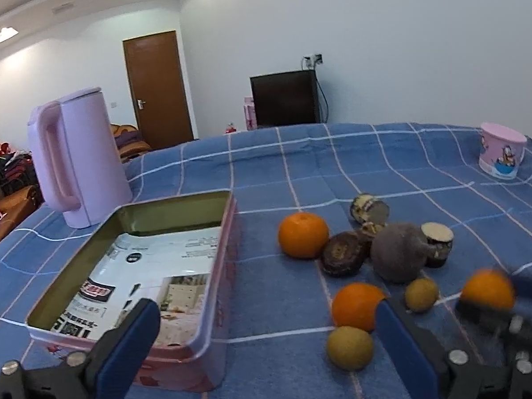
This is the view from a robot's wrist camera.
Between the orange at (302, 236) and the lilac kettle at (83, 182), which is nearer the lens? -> the orange
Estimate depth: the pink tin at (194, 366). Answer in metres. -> 0.124 m
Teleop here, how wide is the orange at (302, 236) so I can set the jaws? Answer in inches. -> 1.7 in
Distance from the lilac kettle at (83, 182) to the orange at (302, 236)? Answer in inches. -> 13.3 in
